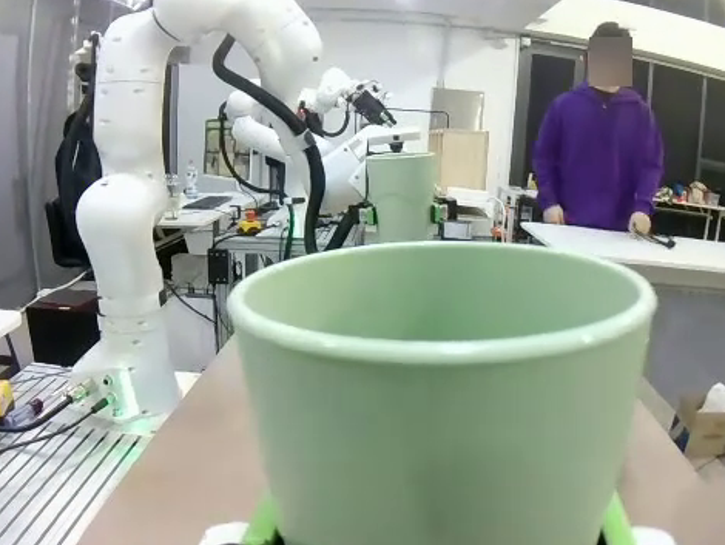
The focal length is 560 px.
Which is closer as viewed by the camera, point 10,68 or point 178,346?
point 178,346

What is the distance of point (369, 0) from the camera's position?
474.1 cm

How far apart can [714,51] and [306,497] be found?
234.59 inches

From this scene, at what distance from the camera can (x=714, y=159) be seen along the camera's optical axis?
16.117 ft

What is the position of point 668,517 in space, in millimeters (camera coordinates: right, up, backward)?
(290, -231, -435)

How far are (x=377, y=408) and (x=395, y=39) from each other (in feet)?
19.500

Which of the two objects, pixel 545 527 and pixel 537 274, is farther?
pixel 537 274

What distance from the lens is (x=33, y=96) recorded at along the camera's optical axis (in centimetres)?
336.3

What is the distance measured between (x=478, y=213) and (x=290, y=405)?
7.005 ft

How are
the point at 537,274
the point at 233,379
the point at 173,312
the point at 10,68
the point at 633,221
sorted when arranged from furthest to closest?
the point at 10,68, the point at 173,312, the point at 633,221, the point at 233,379, the point at 537,274

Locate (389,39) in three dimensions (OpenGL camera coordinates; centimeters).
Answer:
(25.2, 244.4, -547.9)

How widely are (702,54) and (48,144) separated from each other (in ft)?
19.024

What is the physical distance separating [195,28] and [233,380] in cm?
52.1

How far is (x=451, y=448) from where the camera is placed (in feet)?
0.229

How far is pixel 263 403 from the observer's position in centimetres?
8.4

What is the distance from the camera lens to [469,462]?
70 mm

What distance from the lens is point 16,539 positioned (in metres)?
0.552

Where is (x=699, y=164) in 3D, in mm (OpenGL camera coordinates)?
(3456, 1182, -4953)

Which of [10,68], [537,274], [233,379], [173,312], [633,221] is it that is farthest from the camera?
[10,68]

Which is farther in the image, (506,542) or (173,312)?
(173,312)

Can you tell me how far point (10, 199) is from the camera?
3286 mm

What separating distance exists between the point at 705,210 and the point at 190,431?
589.3 centimetres

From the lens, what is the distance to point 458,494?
0.072 m
